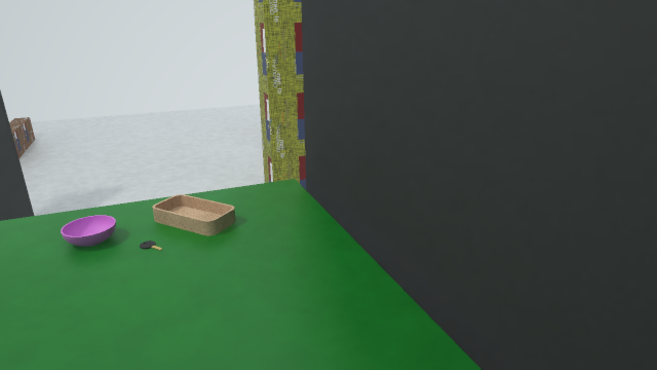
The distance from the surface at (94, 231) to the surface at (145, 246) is 138mm.
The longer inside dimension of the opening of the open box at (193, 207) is 158mm.
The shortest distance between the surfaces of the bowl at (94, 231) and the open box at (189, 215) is 77mm.
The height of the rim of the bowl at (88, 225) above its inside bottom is 29mm.
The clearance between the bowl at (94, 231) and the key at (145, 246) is 63mm.
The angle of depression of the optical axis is 21 degrees.
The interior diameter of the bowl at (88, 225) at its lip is 90mm.
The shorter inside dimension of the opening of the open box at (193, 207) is 77mm.
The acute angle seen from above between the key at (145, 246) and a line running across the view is 30 degrees.
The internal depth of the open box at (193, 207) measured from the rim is 26mm.
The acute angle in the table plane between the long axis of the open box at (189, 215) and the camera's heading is 63 degrees.
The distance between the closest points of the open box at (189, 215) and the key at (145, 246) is 68mm.
